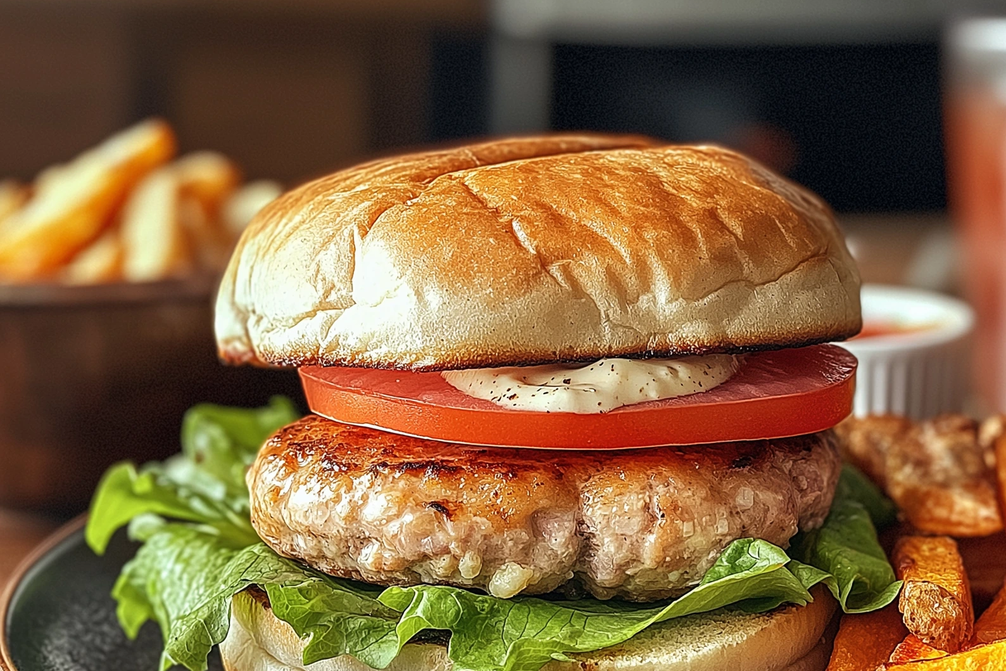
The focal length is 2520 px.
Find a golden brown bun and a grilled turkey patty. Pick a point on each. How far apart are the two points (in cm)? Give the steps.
Golden brown bun: at (538, 258), depth ≈ 41.1 cm
Grilled turkey patty: at (528, 509), depth ≈ 41.3 cm
Difference across the image ≈ 4.1 cm
Depth difference = 41.3 − 41.1 = 0.2 cm
Straight-line distance = √(difference across the image² + depth difference²) = √(4.1² + 0.2²) = 4.1 cm
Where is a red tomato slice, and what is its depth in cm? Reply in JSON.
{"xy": [664, 422], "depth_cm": 42.1}
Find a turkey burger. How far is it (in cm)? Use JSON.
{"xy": [525, 460], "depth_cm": 42.2}
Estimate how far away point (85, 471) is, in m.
0.552
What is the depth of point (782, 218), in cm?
43.3
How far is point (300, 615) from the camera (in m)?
0.412
